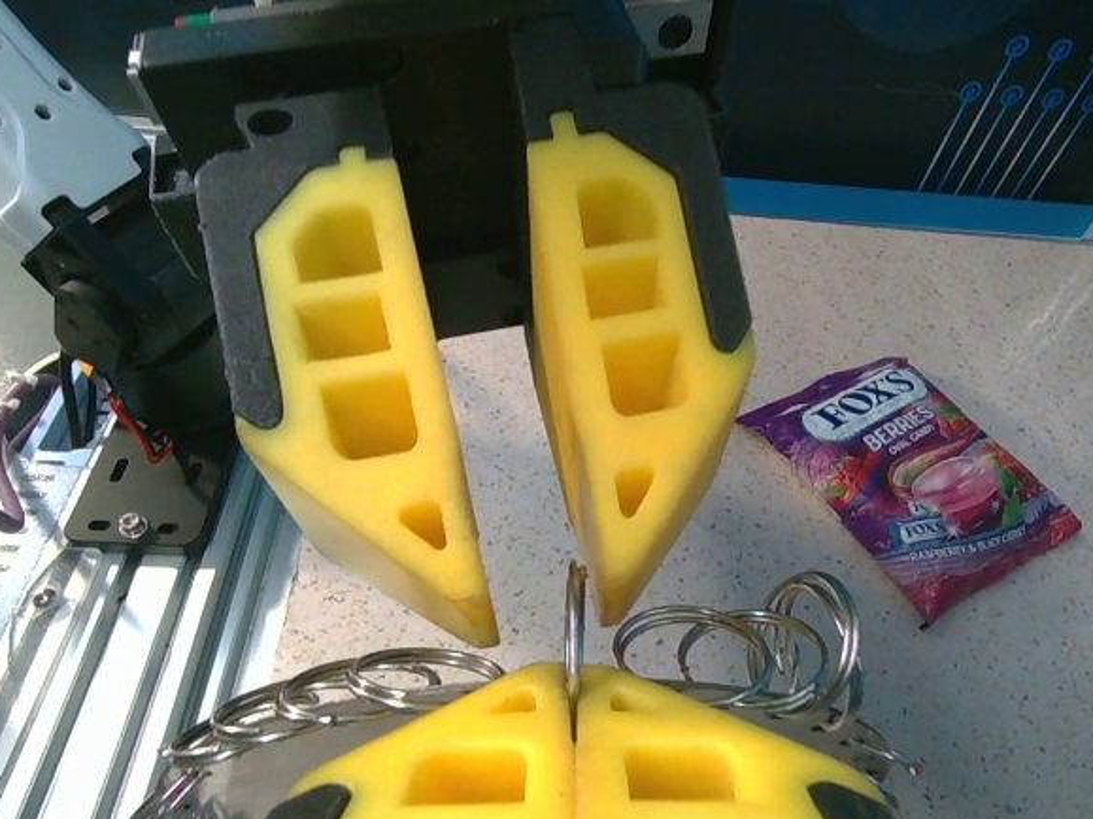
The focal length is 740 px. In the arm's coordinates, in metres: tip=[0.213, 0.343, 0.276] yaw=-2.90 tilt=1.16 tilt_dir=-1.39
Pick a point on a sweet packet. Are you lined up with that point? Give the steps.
Sweet packet: pixel (929, 493)
Where the gripper would land, going straight down: below the image
Offset right in the image ~ 0.236 m
Offset up in the image ~ 0.210 m
Image right, in the arm's axes = (cos(yaw), sin(yaw)) = (cos(-2.90), sin(-2.90)) = (-0.971, -0.239)
Image up, in the arm's axes = (-sin(yaw), cos(yaw)) = (0.239, -0.971)
Move = offset right * image right + offset up * image up = 0.236 * (-0.971, -0.239) + 0.210 * (0.239, -0.971) = (-0.179, -0.260) m
New position = tip + move = (0.213, 0.343) + (-0.179, -0.260) = (0.034, 0.083) m
Length of the move = sqrt((-0.179)**2 + (-0.260)**2) = 0.316 m
Lined up (within 0.02 m)? 0.316 >= 0.02, so no
